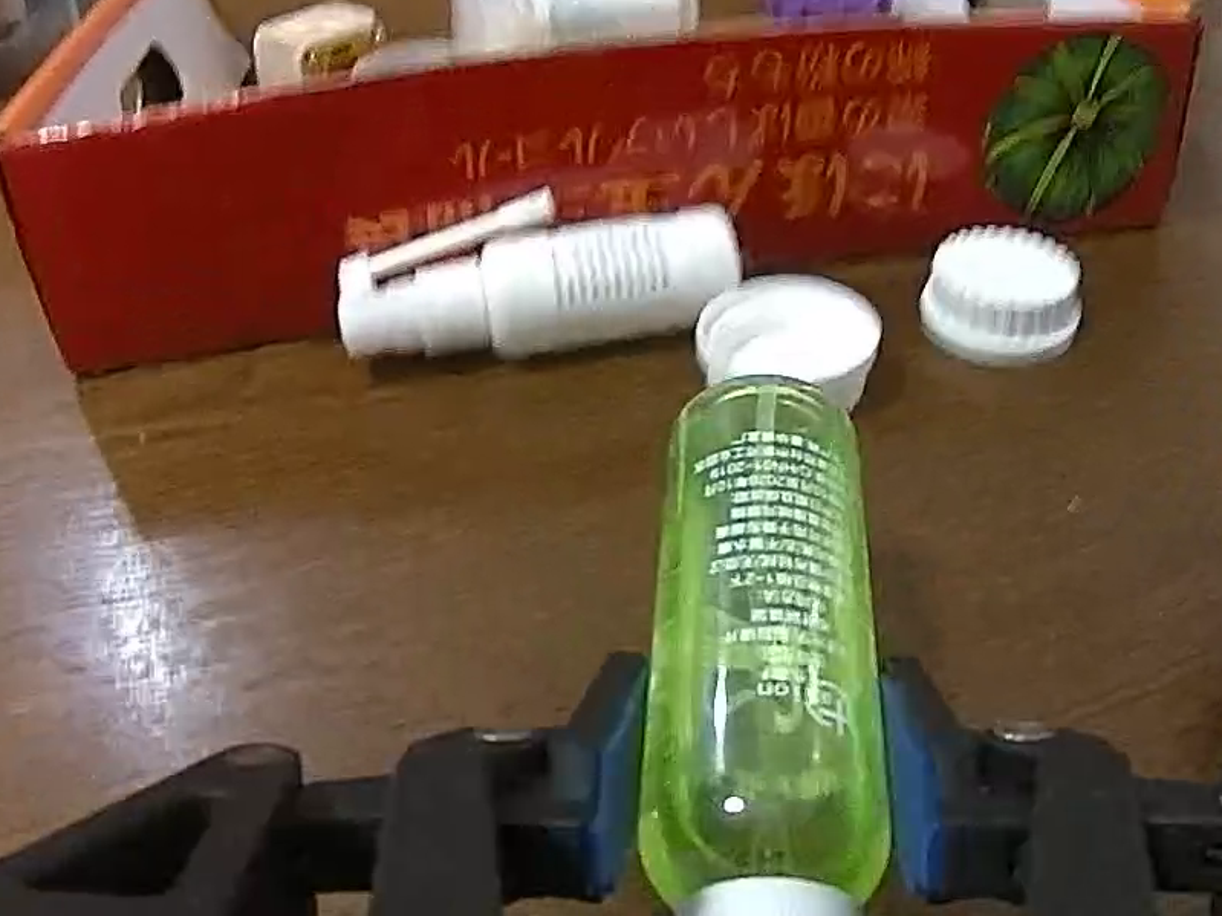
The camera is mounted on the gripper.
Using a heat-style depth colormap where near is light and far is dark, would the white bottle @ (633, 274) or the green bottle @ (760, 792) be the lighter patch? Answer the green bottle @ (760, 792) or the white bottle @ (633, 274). the green bottle
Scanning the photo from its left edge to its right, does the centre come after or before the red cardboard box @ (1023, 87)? before
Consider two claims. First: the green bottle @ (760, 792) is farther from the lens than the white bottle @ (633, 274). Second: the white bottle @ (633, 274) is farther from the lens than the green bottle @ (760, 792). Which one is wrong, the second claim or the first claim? the first claim
